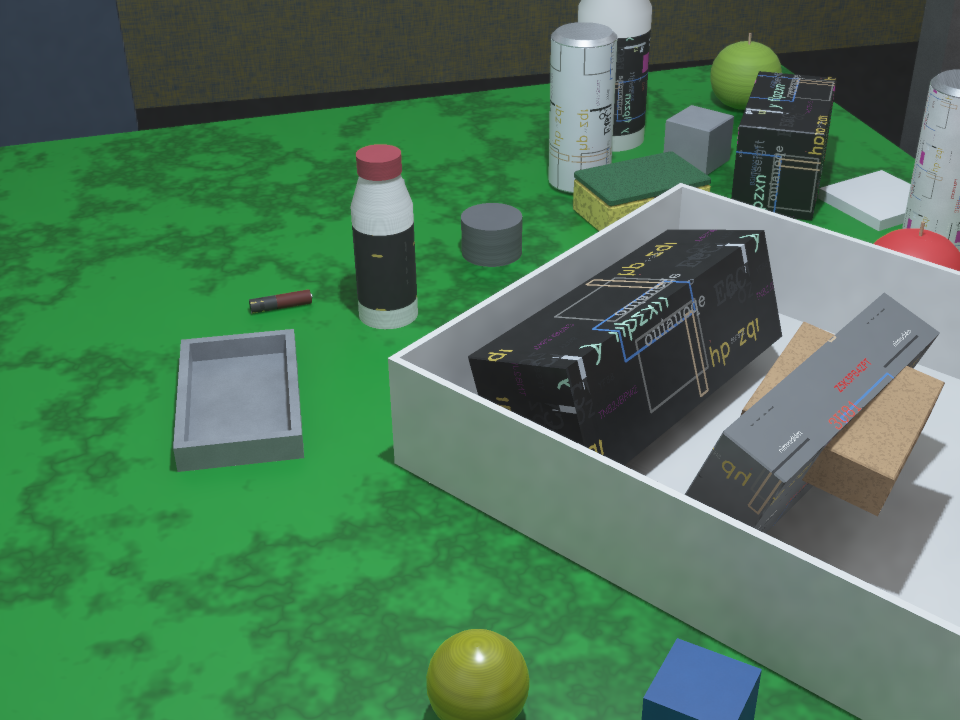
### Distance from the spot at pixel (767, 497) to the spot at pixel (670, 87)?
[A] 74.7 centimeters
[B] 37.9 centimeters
[A]

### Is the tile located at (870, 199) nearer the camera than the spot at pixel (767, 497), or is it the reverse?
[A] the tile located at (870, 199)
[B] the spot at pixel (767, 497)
[B]

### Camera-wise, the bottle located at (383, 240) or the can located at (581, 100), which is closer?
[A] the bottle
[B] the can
[A]

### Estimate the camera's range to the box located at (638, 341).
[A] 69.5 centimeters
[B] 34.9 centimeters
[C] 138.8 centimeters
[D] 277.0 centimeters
[A]

